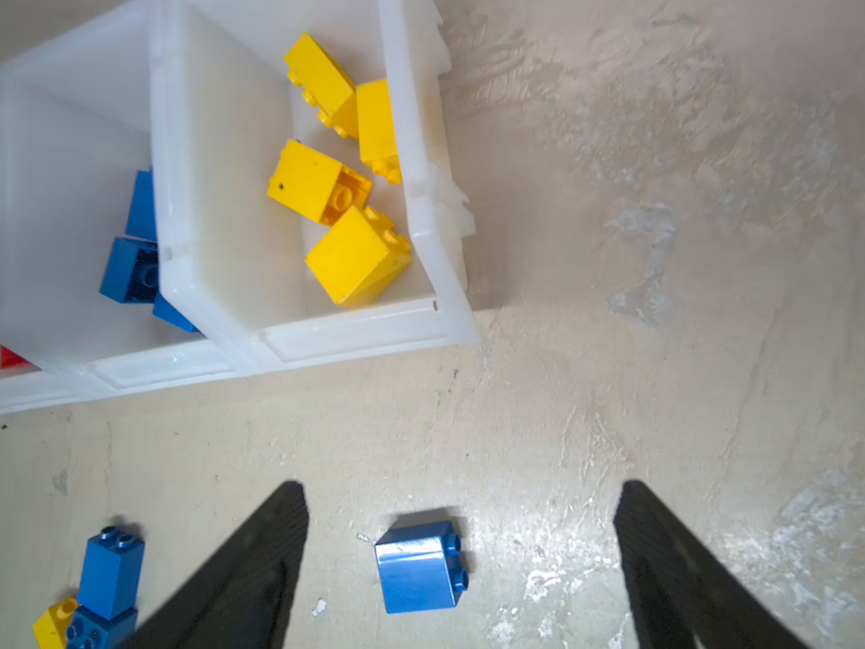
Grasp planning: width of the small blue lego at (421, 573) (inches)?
about 1.6in

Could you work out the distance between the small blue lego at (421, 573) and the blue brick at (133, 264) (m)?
about 0.219m

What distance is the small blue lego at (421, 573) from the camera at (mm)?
about 206mm

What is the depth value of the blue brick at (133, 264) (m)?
about 0.232m

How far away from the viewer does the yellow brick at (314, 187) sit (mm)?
about 218mm

